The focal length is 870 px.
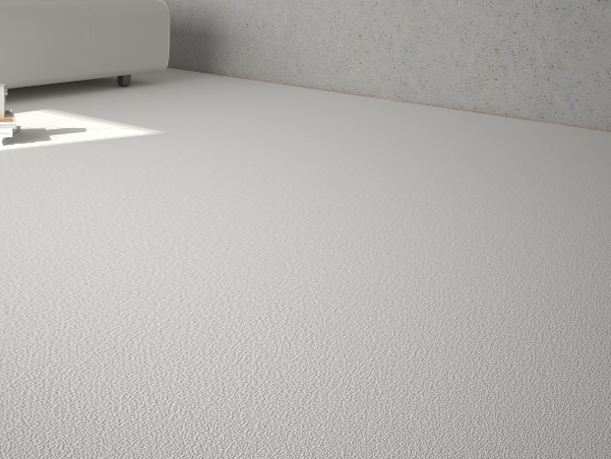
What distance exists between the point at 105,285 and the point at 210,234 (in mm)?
477

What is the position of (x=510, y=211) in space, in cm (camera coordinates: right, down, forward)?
(69, -6, 298)

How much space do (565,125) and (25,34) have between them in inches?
113

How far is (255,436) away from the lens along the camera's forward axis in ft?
5.10

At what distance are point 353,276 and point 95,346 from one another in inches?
29.1

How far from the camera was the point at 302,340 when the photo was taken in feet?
6.32

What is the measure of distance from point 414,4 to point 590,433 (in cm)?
374

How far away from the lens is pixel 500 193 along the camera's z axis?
10.5ft

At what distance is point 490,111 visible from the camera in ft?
16.0

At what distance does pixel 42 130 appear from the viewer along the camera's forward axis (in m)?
3.86

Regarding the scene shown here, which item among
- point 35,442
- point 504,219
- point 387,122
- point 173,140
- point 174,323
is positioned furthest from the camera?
point 387,122

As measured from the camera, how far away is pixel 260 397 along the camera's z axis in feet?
5.52

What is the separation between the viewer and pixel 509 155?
385 cm

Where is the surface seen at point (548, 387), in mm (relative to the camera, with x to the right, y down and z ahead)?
(478, 306, 1786)

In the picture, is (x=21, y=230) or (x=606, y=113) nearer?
(x=21, y=230)

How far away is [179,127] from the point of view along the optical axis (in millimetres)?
4074

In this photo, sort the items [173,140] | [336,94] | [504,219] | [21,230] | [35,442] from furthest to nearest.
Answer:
[336,94]
[173,140]
[504,219]
[21,230]
[35,442]

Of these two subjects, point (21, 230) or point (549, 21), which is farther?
point (549, 21)

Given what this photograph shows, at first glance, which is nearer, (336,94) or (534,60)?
(534,60)

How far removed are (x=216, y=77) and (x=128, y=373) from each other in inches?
167

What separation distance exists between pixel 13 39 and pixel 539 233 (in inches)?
113

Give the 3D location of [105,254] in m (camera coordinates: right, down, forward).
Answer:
(-0.54, 0.07, 2.37)

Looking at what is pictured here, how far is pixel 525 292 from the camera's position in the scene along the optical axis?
2273 mm
